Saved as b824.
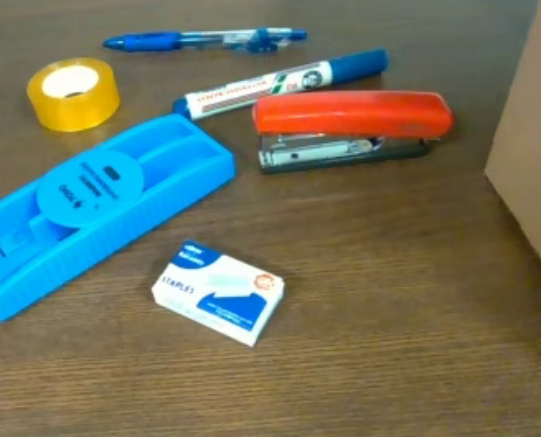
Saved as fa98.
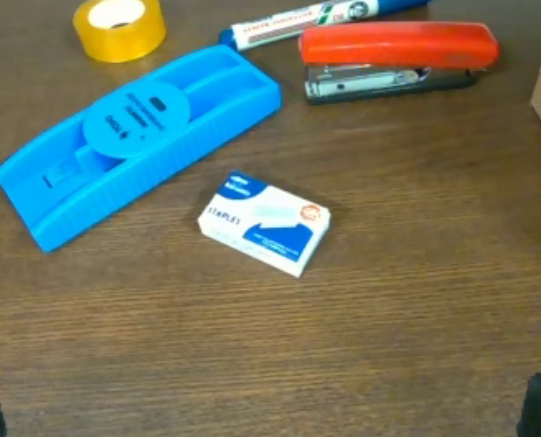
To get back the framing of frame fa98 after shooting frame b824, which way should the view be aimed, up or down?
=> down
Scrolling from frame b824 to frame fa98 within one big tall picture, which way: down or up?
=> down
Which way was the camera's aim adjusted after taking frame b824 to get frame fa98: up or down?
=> down
